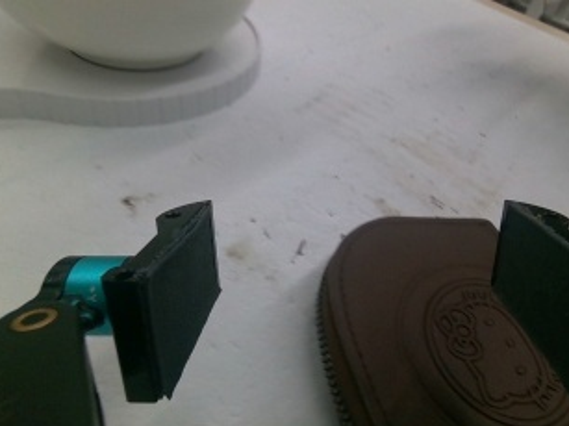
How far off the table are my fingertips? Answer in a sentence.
The tool tip's height over the table is 1.9 inches.
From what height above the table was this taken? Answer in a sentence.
The camera is 5.2 inches above the table.
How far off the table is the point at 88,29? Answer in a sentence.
The point at 88,29 is 1.7 inches above the table.
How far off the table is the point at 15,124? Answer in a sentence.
Measured up from the table, the point at 15,124 is at 0.0 inches.
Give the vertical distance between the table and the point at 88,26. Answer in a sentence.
The point at 88,26 is 1.8 inches above the table.
